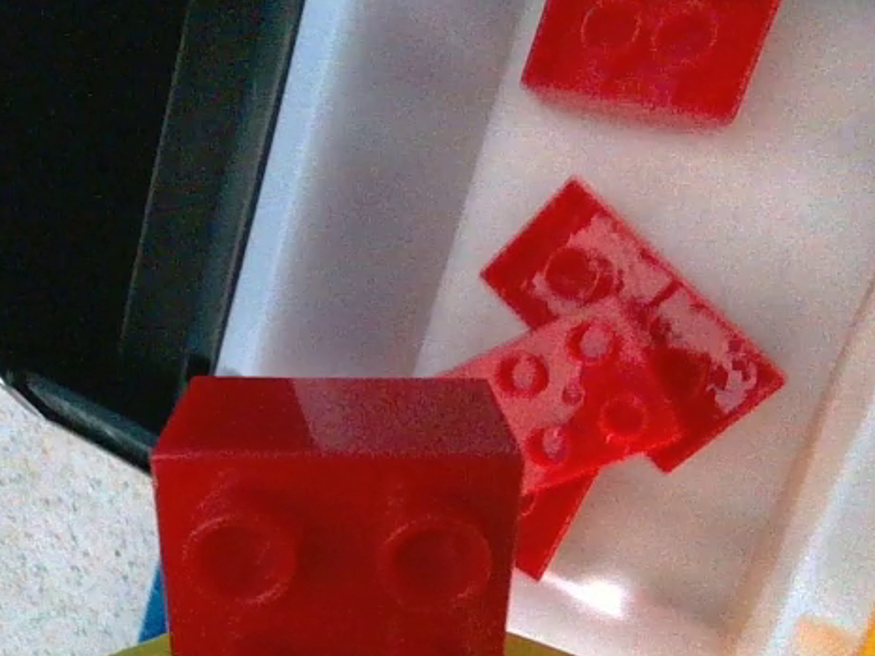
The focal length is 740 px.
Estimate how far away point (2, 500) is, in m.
0.33
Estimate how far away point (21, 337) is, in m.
0.25
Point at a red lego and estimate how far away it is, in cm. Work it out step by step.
Location: (335, 514)
Opposite edges: (168, 609), (505, 609)
Size in pixels = 505 − 168 = 337 px
True size ≈ 3.0 cm
Distance from the camera = focal length × true size ÷ size in pixels = 740 × 3.0 ÷ 337 = 6.6 cm
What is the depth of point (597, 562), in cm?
19.2
